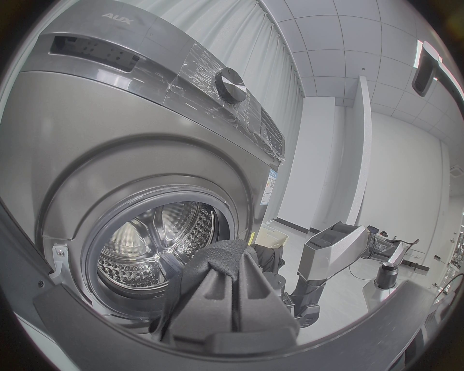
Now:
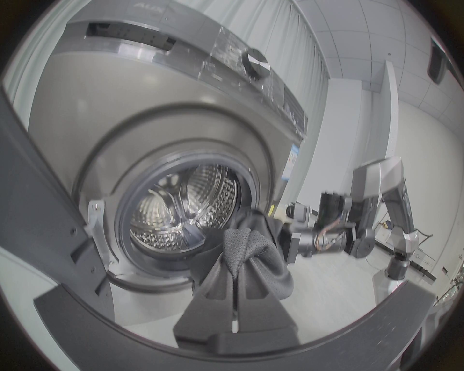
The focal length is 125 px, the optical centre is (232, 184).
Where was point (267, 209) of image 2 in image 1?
[247, 237]
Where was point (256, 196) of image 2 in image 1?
[234, 228]
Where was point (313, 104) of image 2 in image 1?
[288, 123]
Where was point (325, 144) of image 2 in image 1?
[301, 161]
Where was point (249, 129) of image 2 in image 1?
[224, 159]
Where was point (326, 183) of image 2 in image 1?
[305, 198]
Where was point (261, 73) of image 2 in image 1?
[236, 96]
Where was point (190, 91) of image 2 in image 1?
[154, 120]
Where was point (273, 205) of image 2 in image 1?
[253, 232]
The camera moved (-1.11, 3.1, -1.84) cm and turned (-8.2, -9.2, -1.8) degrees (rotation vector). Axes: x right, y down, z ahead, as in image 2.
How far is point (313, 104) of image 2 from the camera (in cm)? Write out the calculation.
In image 1: (288, 123)
Lens distortion: too large to triangulate
Depth ≈ 152.8 cm
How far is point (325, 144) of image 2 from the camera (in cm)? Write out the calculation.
In image 1: (301, 161)
Lens distortion: too large to triangulate
Depth ≈ 197.9 cm
